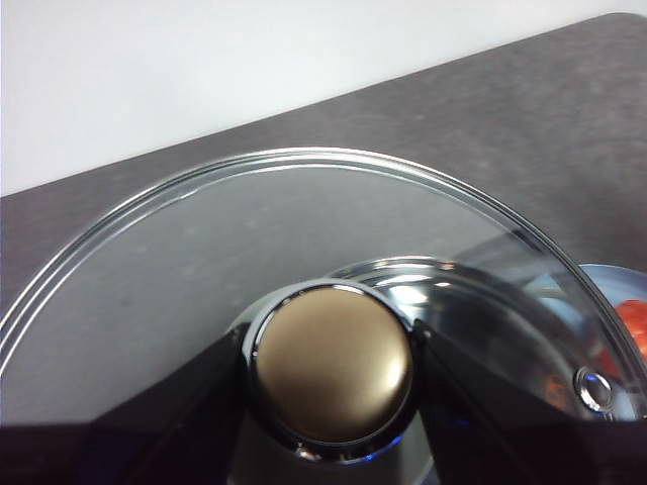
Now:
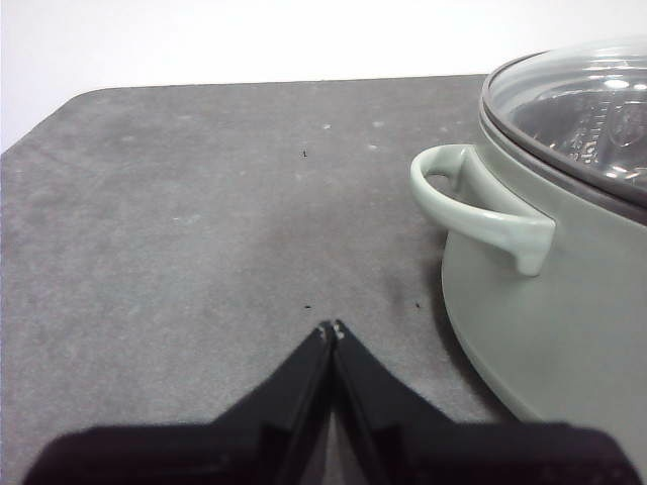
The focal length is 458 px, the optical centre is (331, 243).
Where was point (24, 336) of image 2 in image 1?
out of view
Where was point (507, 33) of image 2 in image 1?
[293, 87]
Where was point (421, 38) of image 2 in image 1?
[214, 111]
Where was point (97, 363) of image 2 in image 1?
out of view
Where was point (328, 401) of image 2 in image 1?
on the gripper
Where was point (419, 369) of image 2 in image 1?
out of view
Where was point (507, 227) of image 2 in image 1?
out of view
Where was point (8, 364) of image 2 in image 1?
out of view
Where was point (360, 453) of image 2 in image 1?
on the gripper
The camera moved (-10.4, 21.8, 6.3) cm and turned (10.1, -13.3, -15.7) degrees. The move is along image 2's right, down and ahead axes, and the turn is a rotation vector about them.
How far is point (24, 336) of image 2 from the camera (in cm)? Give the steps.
Same point in image 1: out of view, so can't triangulate
Estimated depth ≈ 28.6 cm
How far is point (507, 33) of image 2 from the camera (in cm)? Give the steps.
Same point in image 1: (293, 87)
Lens distortion: small
With the camera's turn undone = (293, 87) rotated by (-10.1, 13.3, 15.7) degrees = (430, 180)
Disparity in y = 180 − 33 = 147 px
Pixels from centre = 180 − 243 = -63 px
Depth = (focal length × move down − pixels from centre × move ahead) / disparity = (458 × 21.8 − (-63) × 6.3) / 147 = (9984.4 − (-396.9)) / 147 = 10381.3 / 147 = 70.6 cm
